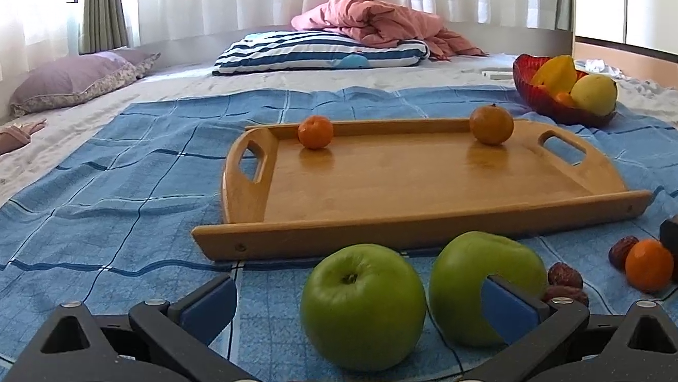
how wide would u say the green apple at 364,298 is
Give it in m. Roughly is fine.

approx. 0.05 m

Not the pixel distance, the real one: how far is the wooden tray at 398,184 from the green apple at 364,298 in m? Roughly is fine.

approx. 0.21 m

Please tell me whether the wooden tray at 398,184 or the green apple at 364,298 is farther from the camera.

the wooden tray

